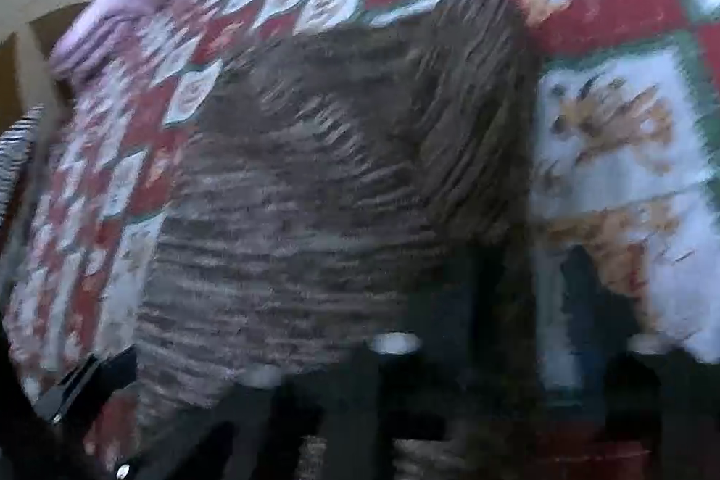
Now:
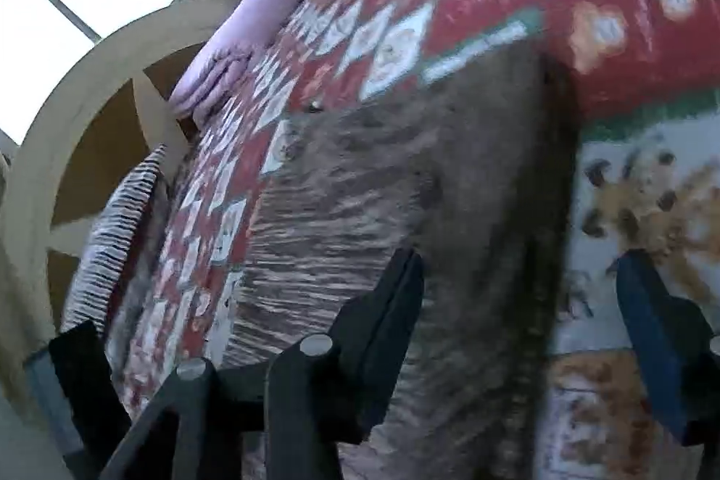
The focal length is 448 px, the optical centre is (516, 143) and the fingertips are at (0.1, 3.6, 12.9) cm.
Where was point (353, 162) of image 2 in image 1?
[320, 74]
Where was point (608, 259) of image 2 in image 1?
[577, 151]
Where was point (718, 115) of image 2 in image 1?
[658, 56]
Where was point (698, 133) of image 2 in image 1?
[644, 67]
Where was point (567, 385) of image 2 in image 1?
[559, 247]
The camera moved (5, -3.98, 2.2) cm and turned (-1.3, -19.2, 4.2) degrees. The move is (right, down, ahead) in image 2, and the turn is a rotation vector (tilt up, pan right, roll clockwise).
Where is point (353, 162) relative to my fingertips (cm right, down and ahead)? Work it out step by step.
In image 1: (320, 74)
Lens distortion: large, but it mostly cancels out here
Without the rotation = (320, 74) rotated by (1.3, 19.2, -4.2) degrees = (476, 78)
Parallax in x = 476 - 353 = 123 px
Pixels from centre = 476 - 516 = -40 px
Depth = (focal length * move right - pixels from centre * move ahead) / parallax = (448 * 5 - (-40) * 2.2) / 123 = (2240 - (-88)) / 123 = 2328 / 123 = 18.9 cm
Right of the camera ≈ -7.2 cm
Down from the camera ≈ 0.8 cm
From the fingertips = (right, down, depth) - fingertips = (-7.2, 0.8, 18.9) - (0.1, 3.6, 12.9) = (-7.3, -2.8, 6.0) cm
Between the fingers? no
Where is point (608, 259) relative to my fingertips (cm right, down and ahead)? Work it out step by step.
In image 1: (577, 151)
Lens distortion: small
Without the rotation = (577, 151) rotated by (1.3, 19.2, -4.2) degrees = (744, 130)
Parallax in x = 744 - 608 = 136 px
Pixels from centre = 744 - 516 = 228 px
Depth = (focal length * move right - pixels from centre * move ahead) / parallax = (448 * 5 - 228 * 2.2) / 136 = (2240 - 501.6) / 136 = 1738.4 / 136 = 12.8 cm
Right of the camera ≈ 2.8 cm
Down from the camera ≈ 3.4 cm
From the fingertips = (right, down, depth) - fingertips = (2.8, 3.4, 12.8) - (0.1, 3.6, 12.9) = (2.7, -0.2, -0.1) cm
Between the fingers? maybe
